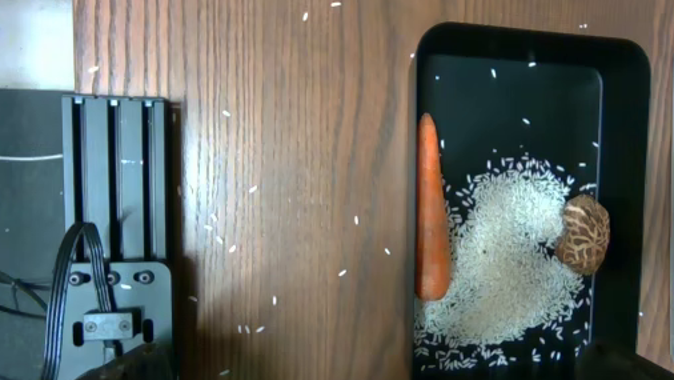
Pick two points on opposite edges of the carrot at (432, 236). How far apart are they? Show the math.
Physical size ≈ 12.6 cm
Opposite edges: (432, 299), (434, 126)
Size in pixels = √((434 − 432)² + (299 − 126)²) = 173 px
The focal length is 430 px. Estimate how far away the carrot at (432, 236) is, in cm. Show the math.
Distance = focal length × physical size / size in pixels = 430 × 12.6 / 173 = 31.3 cm
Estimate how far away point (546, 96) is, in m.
0.347
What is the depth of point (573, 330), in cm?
36.9
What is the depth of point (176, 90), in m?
0.290
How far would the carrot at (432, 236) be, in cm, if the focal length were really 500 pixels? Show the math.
Distance = focal length × physical size / size in pixels = 500 × 12.6 / 173 = 36.4 cm
